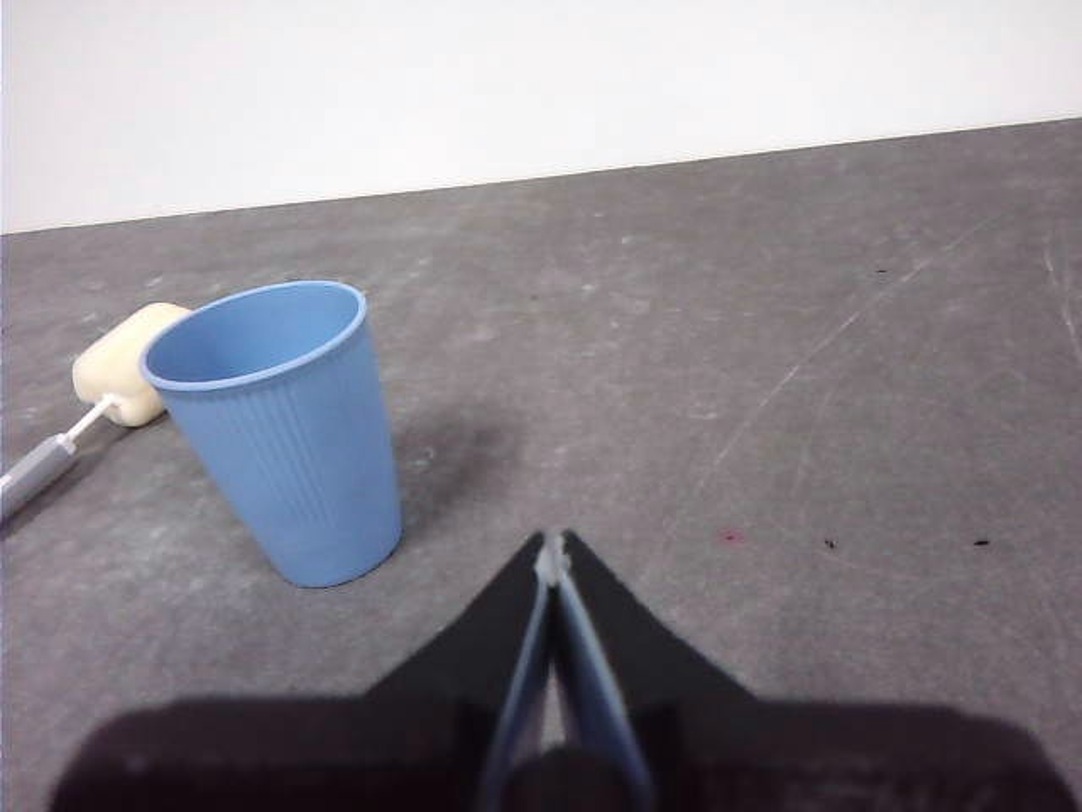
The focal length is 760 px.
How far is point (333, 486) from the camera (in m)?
0.288
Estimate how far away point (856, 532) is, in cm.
29.0
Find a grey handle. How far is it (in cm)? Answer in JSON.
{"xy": [36, 472], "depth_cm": 39.5}
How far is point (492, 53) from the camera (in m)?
0.704
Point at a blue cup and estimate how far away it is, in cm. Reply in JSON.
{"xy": [264, 376], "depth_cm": 24.9}
